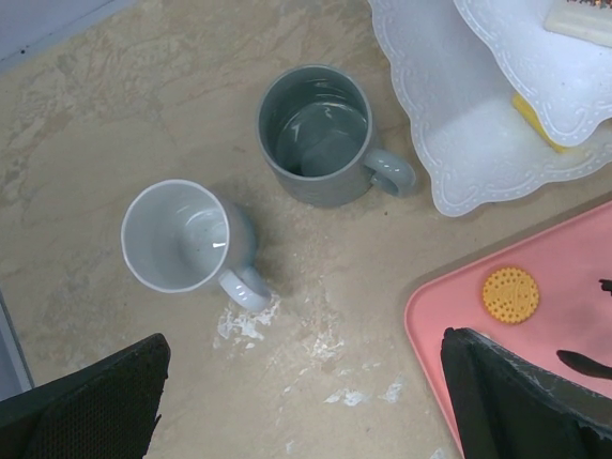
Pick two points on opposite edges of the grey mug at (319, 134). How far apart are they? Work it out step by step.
True size ≈ 11.7 cm
Edges: (281, 74), (359, 196)
Size in pixels = √((359 - 281)² + (196 - 74)²) = 145 px
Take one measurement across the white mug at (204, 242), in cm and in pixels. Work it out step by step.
True size ≈ 10.8 cm
Edges: (122, 225), (255, 253)
Size in pixels = √((255 - 122)² + (253 - 225)²) = 136 px
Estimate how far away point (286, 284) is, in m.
0.426
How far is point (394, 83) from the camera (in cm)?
39.9
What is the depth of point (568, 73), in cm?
27.5
